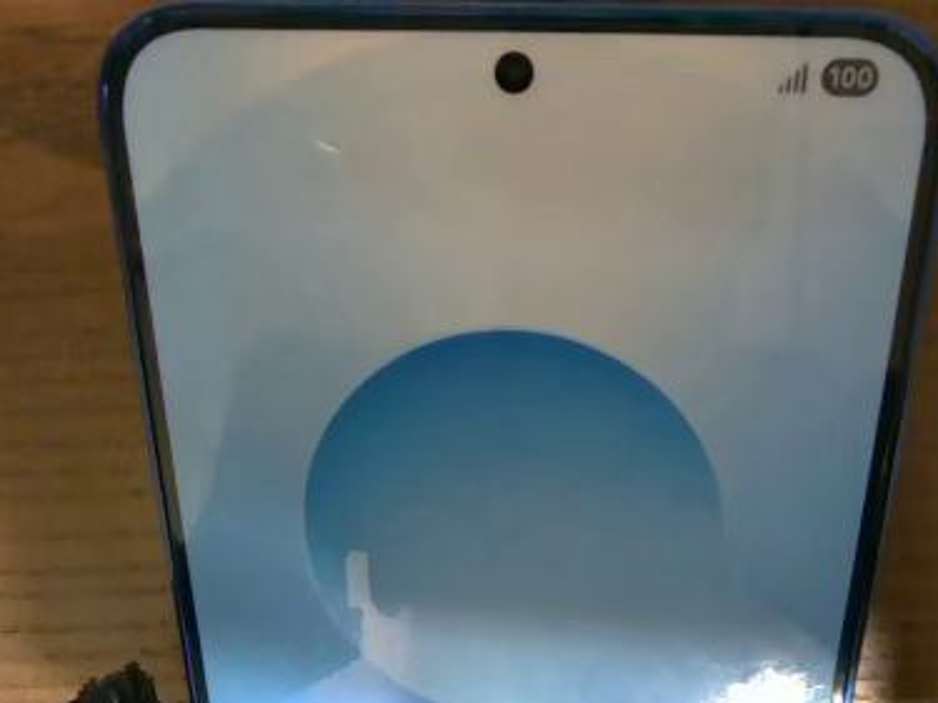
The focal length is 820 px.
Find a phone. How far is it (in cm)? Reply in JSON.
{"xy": [526, 236], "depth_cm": 7.6}
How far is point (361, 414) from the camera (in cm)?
8.2
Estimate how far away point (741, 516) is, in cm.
8.5
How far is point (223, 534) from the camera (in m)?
0.088
